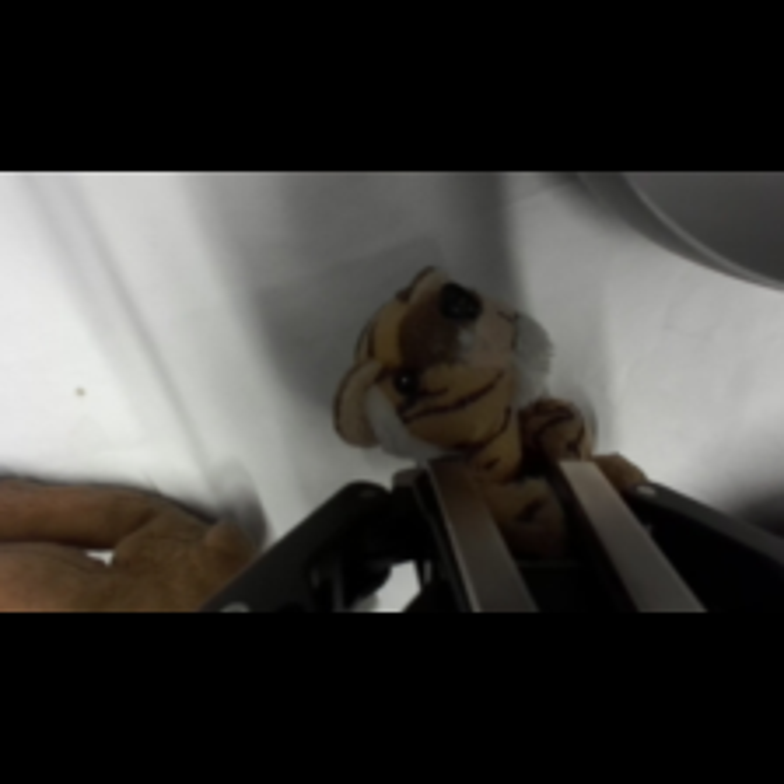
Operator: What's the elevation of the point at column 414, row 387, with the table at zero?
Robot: 5.1 centimeters
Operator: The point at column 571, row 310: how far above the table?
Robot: 0.0 centimeters
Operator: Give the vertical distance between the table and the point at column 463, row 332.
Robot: 5.0 centimeters
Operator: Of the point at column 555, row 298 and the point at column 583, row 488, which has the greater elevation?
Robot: the point at column 583, row 488
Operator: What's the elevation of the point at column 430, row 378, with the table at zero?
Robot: 5.2 centimeters
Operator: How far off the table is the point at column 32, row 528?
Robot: 2.2 centimeters
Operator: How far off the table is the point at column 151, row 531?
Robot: 2.6 centimeters
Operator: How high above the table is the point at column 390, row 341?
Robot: 4.3 centimeters
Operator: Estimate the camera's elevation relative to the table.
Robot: 16.4 centimeters
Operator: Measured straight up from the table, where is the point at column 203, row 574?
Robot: 3.7 centimeters
